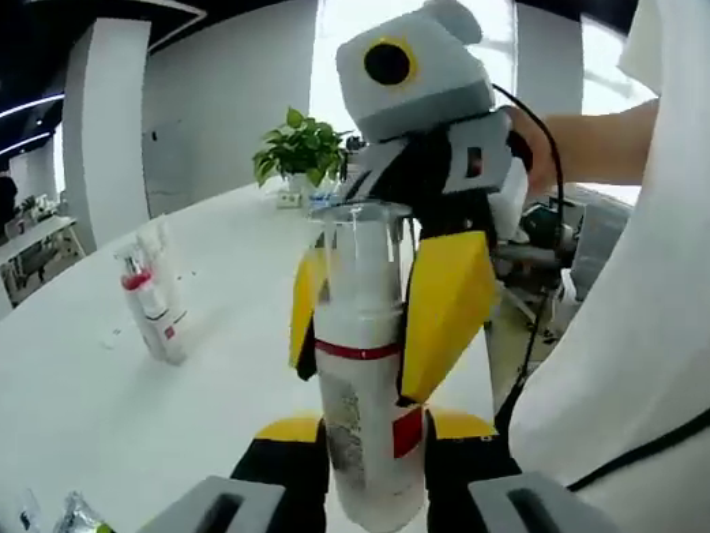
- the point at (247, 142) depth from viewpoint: 97 inches
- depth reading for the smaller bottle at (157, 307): 12 inches
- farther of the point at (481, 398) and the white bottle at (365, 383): The point at (481, 398)
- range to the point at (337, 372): 3 inches
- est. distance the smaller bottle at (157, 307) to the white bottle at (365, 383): 13 inches
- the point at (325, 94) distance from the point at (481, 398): 101 inches
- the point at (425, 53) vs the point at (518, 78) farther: The point at (518, 78)
